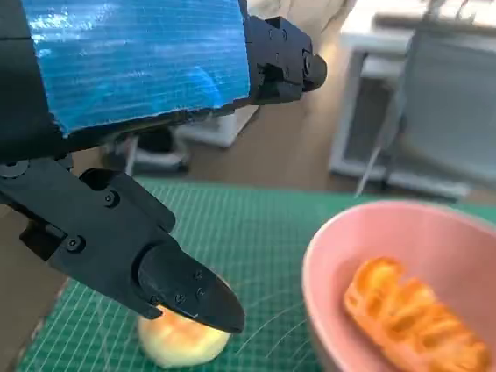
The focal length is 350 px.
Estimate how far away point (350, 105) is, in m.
1.341
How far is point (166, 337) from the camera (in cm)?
26.3
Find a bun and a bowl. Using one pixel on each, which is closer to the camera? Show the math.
Bun: pixel (181, 340), depth: about 26.1 cm
Bowl: pixel (408, 241), depth: about 32.3 cm
Depths: 26.1 < 32.3
Closer: bun
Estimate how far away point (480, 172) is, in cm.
103.8
